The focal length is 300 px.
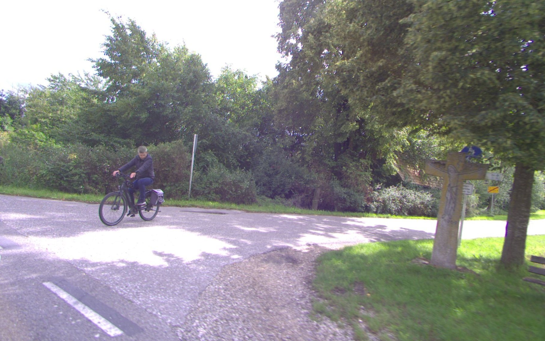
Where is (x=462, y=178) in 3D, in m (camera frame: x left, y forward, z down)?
(-3.52, 5.42, 0.15)

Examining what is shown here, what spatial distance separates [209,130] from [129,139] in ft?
13.0

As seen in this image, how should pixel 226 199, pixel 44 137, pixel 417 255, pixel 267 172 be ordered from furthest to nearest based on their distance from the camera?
1. pixel 44 137
2. pixel 267 172
3. pixel 226 199
4. pixel 417 255

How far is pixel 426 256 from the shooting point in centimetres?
636

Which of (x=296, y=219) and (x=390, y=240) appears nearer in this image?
(x=390, y=240)

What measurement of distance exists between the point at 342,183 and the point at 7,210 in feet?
49.0

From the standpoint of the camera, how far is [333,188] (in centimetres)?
1569

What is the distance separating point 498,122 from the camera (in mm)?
3686

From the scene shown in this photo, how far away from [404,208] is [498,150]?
1548 cm

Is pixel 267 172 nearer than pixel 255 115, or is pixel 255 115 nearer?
pixel 267 172

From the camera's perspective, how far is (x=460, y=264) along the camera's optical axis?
572 cm

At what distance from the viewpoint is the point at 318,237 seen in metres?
8.46

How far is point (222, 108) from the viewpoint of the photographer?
835 inches

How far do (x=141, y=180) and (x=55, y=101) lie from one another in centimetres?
1859

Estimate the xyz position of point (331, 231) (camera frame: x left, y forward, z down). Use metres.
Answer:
(-1.97, 9.71, 1.94)

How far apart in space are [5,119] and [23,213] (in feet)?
157

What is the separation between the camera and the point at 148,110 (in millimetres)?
14463

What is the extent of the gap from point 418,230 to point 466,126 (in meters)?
10.3

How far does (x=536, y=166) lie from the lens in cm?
398

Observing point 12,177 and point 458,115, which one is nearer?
point 458,115

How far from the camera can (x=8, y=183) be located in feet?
32.9

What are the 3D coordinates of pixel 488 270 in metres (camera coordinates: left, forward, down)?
(-4.33, 5.80, 1.93)

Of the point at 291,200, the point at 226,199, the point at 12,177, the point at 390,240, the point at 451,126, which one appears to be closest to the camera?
the point at 451,126
